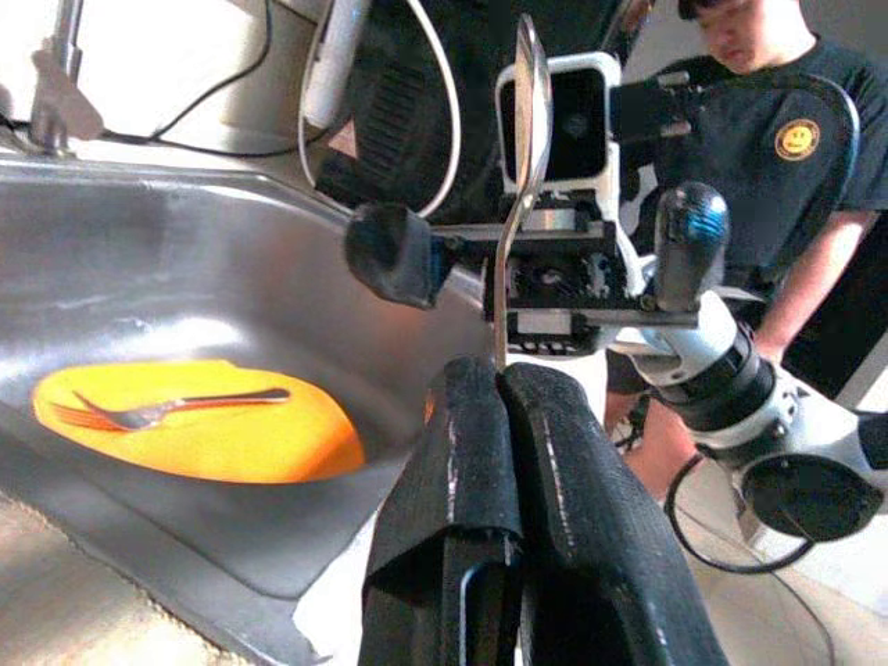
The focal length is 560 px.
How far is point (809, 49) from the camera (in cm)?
92.3
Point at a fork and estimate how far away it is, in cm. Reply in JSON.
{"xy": [165, 407], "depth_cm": 42.1}
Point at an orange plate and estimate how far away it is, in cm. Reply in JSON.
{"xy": [208, 432], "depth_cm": 42.5}
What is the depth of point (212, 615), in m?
0.161
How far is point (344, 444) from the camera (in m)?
0.485
